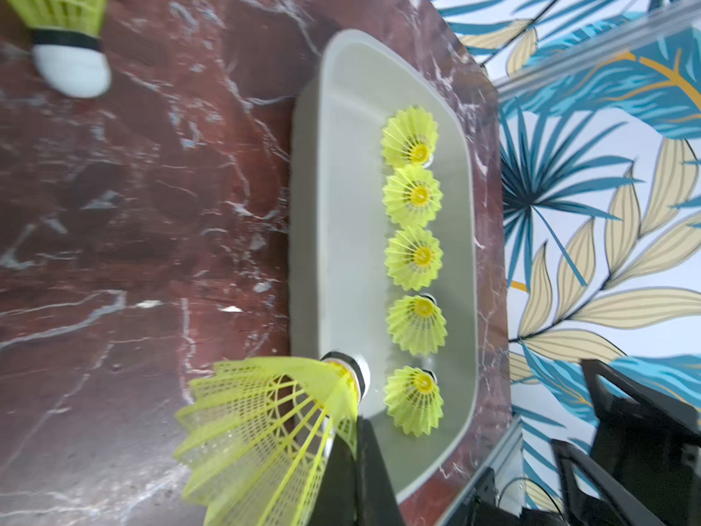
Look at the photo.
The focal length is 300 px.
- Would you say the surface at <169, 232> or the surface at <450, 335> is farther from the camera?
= surface at <450, 335>
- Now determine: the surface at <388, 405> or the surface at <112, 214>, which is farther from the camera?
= surface at <388, 405>
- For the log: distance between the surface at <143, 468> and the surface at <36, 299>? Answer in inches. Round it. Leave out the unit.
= 4
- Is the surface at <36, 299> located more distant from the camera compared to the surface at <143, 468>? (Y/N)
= N.
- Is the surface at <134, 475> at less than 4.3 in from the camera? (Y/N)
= N.
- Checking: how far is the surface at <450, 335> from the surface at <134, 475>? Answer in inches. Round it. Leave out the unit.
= 13
